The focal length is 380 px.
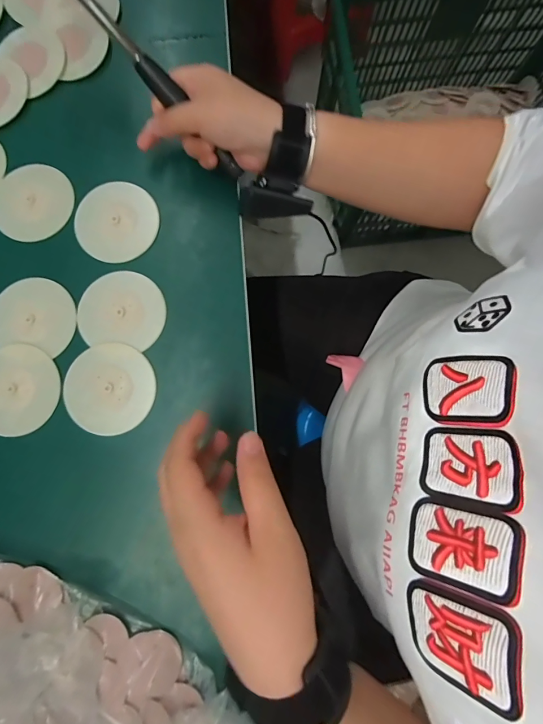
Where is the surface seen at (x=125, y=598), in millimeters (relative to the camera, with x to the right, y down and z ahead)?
(-129, 207, 339)

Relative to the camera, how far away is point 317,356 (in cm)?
57.8

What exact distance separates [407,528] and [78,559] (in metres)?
0.285

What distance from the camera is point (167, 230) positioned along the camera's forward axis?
385mm

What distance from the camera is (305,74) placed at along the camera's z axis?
114.6 centimetres

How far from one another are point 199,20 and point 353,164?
0.899 ft

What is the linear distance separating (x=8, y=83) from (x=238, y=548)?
0.519m

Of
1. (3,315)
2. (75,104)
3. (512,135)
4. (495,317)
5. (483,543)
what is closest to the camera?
(483,543)

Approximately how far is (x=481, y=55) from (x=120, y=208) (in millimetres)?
1181

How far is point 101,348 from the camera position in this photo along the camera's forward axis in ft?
1.178

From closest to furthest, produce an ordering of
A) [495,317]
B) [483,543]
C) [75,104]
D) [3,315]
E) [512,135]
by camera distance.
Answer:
[483,543], [495,317], [512,135], [3,315], [75,104]

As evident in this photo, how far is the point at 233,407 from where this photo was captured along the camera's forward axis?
0.363 metres

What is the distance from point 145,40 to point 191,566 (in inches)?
20.98

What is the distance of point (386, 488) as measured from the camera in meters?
0.264

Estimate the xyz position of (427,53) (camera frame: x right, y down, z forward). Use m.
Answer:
(0.414, -0.827, 0.994)

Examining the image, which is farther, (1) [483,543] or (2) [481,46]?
(2) [481,46]

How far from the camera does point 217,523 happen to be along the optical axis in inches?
8.65

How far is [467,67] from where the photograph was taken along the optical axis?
105.5cm

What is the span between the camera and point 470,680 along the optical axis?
19.0 centimetres

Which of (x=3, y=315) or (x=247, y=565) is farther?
(x=3, y=315)

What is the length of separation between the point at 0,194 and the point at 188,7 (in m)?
0.310

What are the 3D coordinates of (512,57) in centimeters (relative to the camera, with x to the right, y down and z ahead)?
(65.6, -83.6, 103.6)
